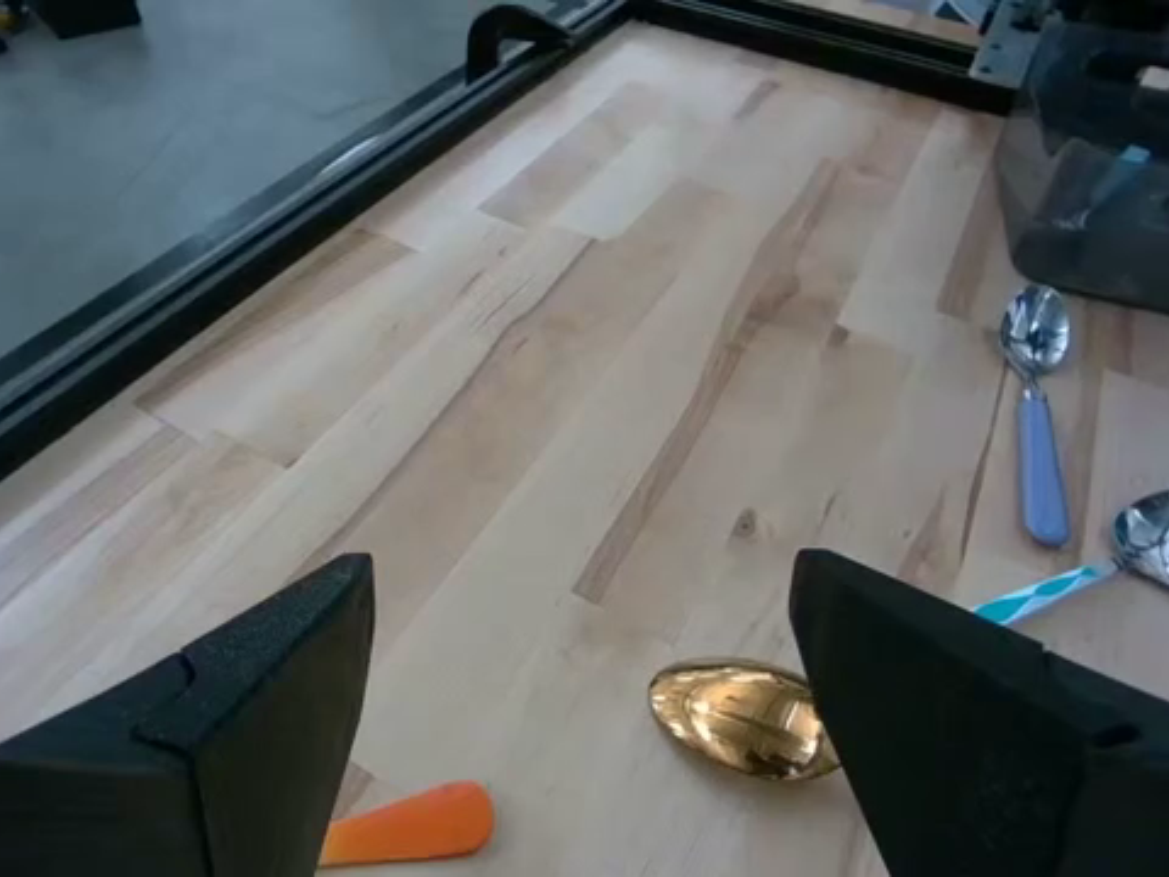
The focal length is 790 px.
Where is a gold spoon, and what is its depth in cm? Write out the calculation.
Pixel: (731, 705)
Opposite edges: (733, 767), (759, 663)
Apparent size = sqrt((759 - 733)^2 + (767 - 663)^2) = 107 px
Real size: about 3.9 cm
Depth = focal length * real size / apparent size = 790 * 3.9 / 107 = 28.8 cm
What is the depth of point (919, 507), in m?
0.34
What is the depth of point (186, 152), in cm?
231.1
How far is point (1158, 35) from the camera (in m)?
0.52
